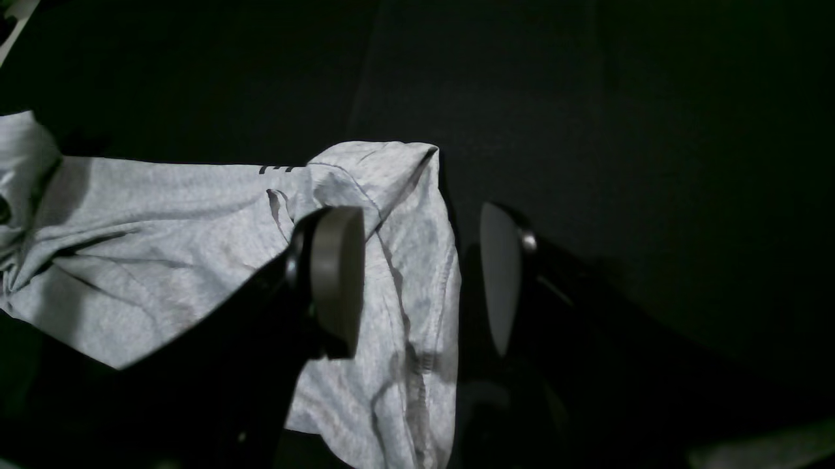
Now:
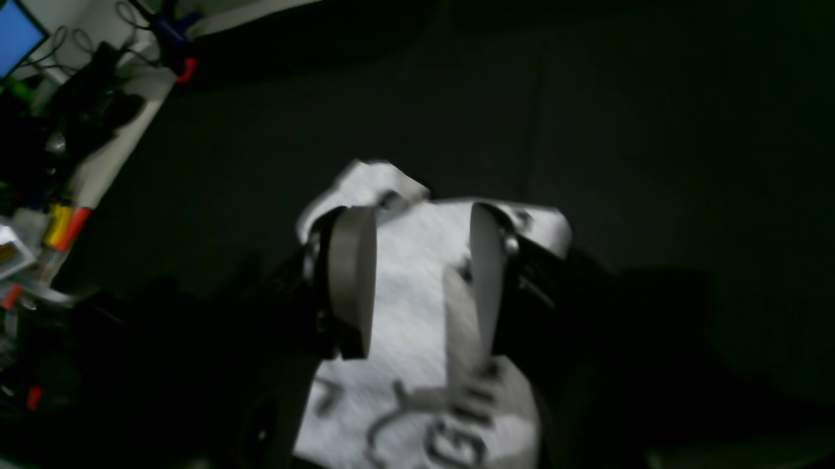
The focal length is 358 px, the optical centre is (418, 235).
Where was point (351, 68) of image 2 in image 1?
out of view
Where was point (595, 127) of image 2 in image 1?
[417, 32]
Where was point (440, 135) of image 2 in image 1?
[295, 35]
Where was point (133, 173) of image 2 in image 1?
out of view
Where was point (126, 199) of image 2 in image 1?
out of view
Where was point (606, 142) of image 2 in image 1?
[423, 44]
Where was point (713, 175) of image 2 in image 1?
[489, 70]
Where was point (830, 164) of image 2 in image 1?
[560, 63]
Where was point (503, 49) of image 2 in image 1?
out of view
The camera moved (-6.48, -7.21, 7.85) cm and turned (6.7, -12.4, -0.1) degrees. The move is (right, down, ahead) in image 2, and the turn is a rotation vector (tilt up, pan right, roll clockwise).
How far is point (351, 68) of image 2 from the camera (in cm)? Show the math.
In image 1: out of view, so can't triangulate
Depth: about 44.5 cm
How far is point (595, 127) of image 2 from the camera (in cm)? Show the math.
In image 1: (417, 32)
Lens distortion: small
Without the rotation = (417, 32) rotated by (-6.7, 12.4, 0.1) degrees = (494, 80)
Disparity in x = 494 - 595 = -101 px
Pixels from centre = 494 - 418 = 76 px
Depth = (focal length * move right - pixels from centre * move ahead) / disparity = (358 * (-6.48) - 76 * 7.85) / (-101) = (-2319.84 - 596.6) / (-101) = -2916.44 / (-101) = 28.9 cm
